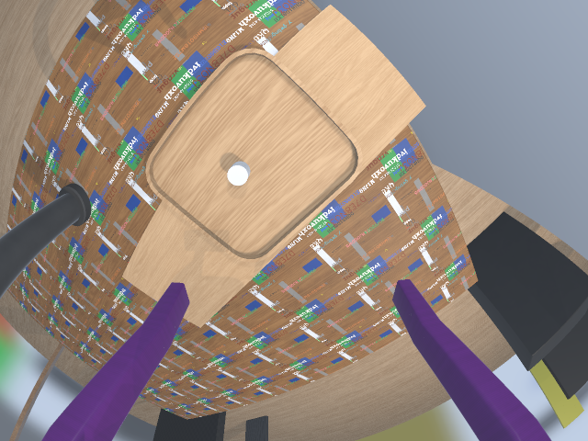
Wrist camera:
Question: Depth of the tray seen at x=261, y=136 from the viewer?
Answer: 36 cm

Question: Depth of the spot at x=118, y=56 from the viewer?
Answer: 28 cm

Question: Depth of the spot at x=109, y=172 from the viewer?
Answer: 37 cm

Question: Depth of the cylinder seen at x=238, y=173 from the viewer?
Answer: 35 cm

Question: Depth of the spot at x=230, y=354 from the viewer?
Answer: 59 cm

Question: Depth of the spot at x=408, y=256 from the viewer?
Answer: 48 cm

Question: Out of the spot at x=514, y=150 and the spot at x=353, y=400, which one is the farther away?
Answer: The spot at x=353, y=400

